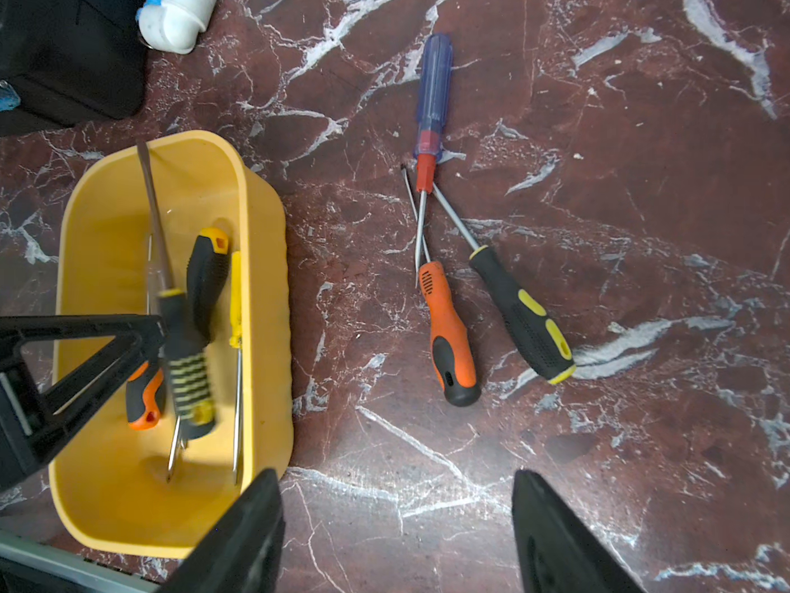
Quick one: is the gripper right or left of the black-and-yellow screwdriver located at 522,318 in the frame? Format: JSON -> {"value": "left"}
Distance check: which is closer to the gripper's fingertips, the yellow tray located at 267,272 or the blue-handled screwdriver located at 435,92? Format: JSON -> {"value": "yellow tray"}
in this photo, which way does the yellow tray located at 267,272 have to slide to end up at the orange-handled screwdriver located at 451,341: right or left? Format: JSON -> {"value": "right"}
